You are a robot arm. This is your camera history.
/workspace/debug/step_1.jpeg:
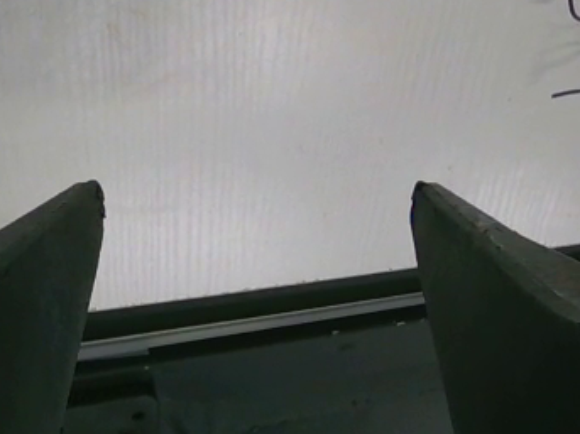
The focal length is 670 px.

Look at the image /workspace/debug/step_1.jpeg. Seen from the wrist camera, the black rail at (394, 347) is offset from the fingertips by 7.7cm right.
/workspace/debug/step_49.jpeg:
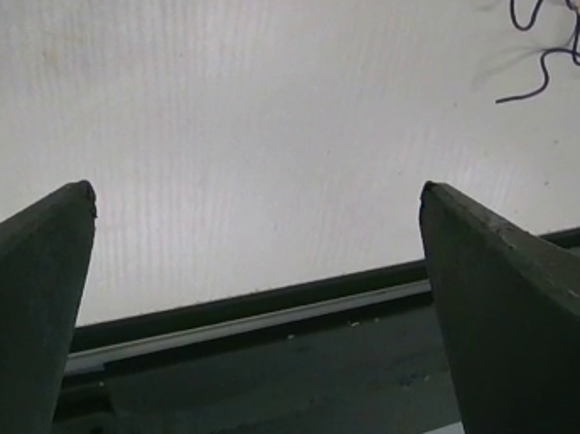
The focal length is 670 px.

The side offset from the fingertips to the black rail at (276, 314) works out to 0.9cm right.
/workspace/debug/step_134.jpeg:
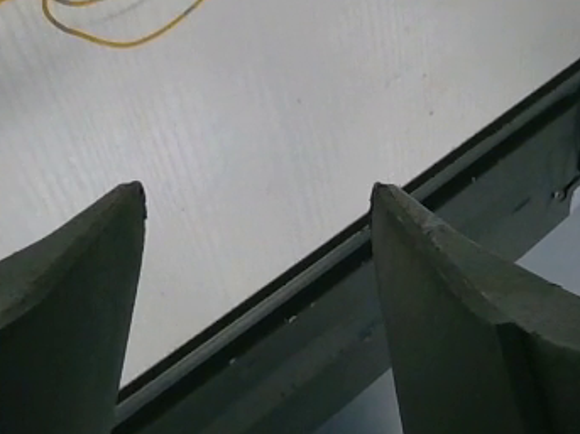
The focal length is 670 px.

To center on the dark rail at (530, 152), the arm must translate right.
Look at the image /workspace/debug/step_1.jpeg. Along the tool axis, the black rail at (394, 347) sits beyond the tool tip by 5.9cm.
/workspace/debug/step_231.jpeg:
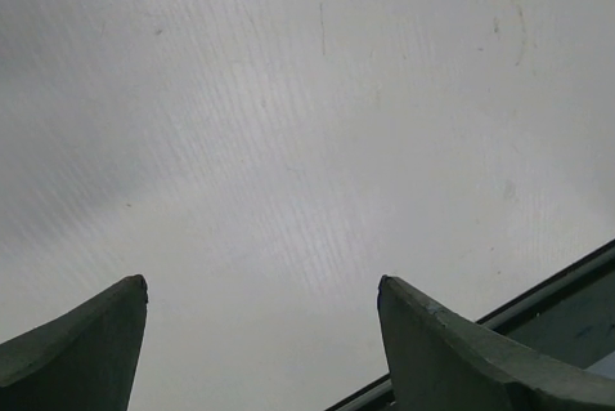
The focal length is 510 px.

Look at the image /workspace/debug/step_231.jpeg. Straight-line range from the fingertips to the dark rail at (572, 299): 40.3cm.
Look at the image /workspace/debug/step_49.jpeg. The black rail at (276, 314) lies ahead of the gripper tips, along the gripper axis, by 6.2cm.
